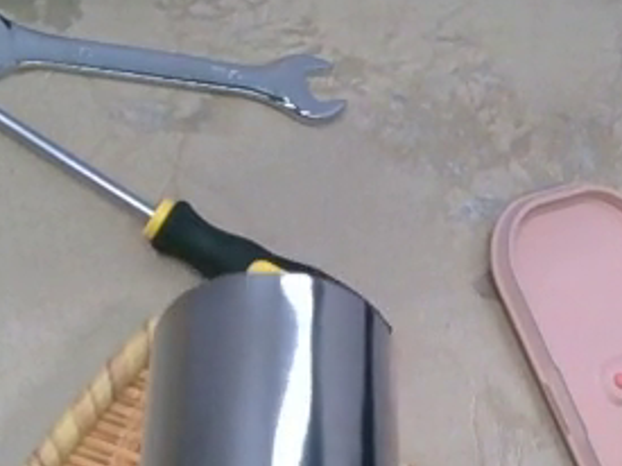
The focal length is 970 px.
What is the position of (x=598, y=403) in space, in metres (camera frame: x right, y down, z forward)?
(0.127, 0.075, 0.416)

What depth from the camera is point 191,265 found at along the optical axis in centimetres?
37.3

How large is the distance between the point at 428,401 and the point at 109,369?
0.140 m

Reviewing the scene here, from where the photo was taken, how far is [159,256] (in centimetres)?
37.9

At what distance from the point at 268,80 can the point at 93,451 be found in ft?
0.621

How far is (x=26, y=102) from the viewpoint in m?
0.389

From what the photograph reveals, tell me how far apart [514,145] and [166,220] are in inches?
7.50

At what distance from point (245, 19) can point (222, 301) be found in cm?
36.1

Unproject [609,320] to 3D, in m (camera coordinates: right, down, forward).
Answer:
(0.138, 0.040, 0.438)

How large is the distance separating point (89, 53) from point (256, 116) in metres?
0.072

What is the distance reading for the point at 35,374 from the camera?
34.2cm

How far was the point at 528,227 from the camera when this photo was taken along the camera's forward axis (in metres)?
0.445

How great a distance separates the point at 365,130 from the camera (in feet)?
1.459

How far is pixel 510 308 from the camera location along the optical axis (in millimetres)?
419

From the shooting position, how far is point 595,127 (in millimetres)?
502

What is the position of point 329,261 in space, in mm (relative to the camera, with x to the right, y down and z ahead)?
(8, 13, 406)

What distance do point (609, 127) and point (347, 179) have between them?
16.2cm

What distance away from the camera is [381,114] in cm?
45.2
